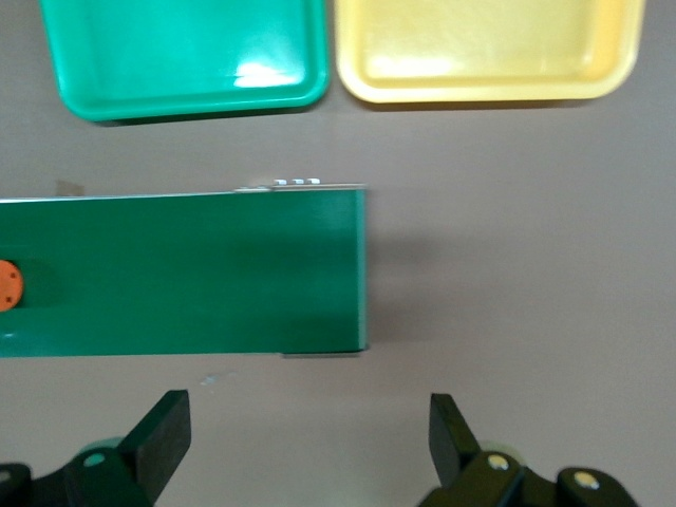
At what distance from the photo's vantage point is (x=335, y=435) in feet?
1.577

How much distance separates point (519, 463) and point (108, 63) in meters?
0.464

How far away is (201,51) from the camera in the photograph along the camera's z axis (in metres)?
0.390

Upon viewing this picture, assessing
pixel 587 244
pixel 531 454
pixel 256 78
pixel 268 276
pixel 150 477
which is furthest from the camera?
pixel 531 454

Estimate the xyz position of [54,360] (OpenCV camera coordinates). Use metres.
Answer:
(-0.329, 0.121, 0.465)

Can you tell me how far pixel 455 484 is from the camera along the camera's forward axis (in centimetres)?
9.5

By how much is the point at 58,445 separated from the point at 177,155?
38.4 cm

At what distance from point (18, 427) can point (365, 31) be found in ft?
1.948

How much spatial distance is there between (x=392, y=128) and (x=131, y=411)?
1.432 feet

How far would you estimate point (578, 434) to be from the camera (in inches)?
18.72

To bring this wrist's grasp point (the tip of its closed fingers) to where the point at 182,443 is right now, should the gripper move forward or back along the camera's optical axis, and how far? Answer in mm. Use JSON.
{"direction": "back", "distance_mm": 21}

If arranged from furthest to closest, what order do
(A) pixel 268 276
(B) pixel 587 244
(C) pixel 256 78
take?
(B) pixel 587 244
(C) pixel 256 78
(A) pixel 268 276

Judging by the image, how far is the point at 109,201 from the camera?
0.354 m

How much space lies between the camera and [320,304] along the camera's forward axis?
0.374m

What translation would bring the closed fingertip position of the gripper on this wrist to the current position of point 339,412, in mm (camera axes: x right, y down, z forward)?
(9, 123, 310)

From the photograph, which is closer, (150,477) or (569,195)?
(150,477)

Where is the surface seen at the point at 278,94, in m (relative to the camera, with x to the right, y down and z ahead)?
(-0.059, -0.151, 0.384)

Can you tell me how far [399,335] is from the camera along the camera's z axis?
1.480ft

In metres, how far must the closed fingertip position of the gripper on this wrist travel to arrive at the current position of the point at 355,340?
0.221

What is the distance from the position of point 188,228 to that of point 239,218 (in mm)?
46

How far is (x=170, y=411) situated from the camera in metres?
0.133

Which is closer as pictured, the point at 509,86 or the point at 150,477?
the point at 150,477

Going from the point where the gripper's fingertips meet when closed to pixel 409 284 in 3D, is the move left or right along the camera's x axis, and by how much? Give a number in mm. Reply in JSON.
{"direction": "right", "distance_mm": 84}

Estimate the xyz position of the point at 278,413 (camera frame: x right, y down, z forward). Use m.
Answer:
(-0.073, 0.185, 0.476)

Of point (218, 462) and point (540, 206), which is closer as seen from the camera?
point (540, 206)

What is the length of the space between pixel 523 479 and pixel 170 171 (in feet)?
1.343

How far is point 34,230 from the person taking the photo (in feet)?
1.182
